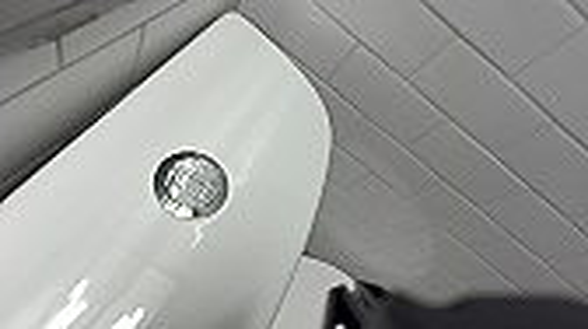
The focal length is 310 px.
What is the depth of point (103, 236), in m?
0.202
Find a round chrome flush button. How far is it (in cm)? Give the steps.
Pixel: (190, 183)
Edges: (155, 185), (225, 185)
Size in pixels = 225 - 155 = 70 px
Physical size ≈ 5.3 cm
Distance = focal length * physical size / size in pixels = 310 * 5.3 / 70 = 23.5 cm
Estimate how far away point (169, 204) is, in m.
0.231
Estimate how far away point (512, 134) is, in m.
0.394
